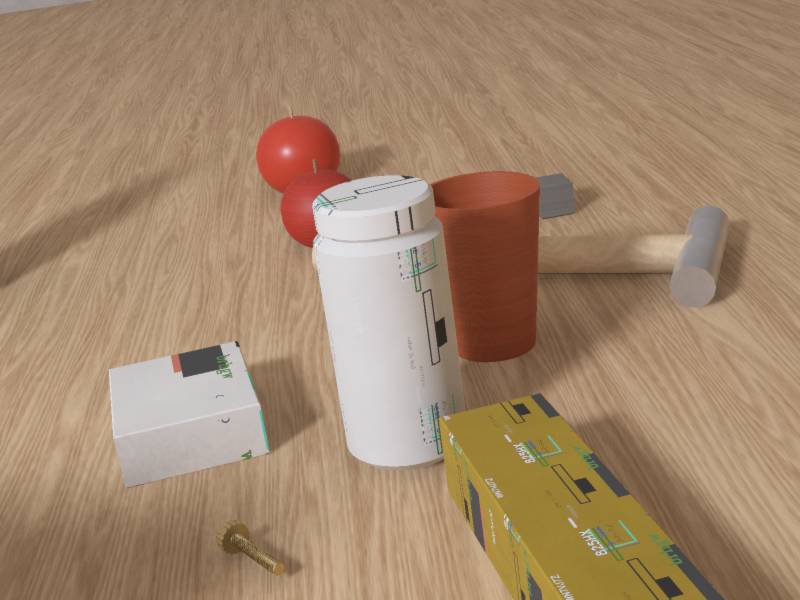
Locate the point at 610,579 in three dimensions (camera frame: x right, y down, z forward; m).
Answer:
(0.072, 0.096, 0.401)

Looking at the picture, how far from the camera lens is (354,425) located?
1.840 ft

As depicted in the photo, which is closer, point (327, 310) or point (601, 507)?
point (601, 507)

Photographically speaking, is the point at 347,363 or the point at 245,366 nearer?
the point at 347,363

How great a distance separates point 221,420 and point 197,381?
1.73 inches

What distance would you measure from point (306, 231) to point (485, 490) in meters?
0.423

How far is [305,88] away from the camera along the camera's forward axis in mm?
1461

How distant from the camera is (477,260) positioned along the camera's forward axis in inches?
24.92

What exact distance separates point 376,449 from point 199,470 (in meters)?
0.097

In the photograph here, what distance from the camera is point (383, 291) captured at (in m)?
0.523

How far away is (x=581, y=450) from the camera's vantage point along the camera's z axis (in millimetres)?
483

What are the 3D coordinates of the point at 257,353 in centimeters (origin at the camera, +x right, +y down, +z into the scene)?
(-8.8, 3.3, 71.8)

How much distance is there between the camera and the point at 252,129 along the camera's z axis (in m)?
1.288

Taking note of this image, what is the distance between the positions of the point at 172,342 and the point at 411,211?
0.287 m

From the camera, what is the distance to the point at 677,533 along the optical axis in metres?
0.488

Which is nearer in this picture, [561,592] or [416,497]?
[561,592]

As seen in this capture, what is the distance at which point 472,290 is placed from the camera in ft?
2.110

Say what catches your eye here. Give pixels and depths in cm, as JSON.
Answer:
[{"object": "box", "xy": [185, 414], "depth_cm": 58.5}, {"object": "bolt", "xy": [240, 542], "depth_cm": 50.8}]
